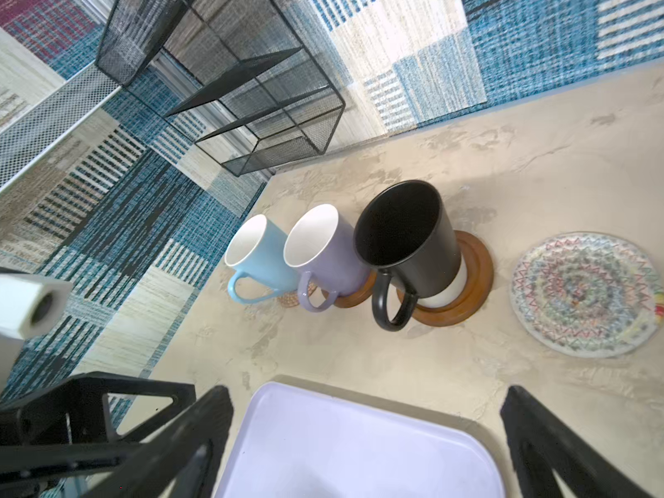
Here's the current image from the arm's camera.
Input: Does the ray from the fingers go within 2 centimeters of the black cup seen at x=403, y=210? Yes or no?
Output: no
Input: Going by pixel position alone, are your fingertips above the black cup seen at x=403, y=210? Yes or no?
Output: no
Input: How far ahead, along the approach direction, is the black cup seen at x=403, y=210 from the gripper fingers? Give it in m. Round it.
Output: 0.21 meters
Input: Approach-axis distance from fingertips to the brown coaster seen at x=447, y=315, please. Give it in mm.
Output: 161 millimeters
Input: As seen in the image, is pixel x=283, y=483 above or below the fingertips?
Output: below
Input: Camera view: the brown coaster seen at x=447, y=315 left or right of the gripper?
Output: right
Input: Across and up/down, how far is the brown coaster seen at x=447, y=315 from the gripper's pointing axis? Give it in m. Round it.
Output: 0.08 meters right; 0.10 meters down
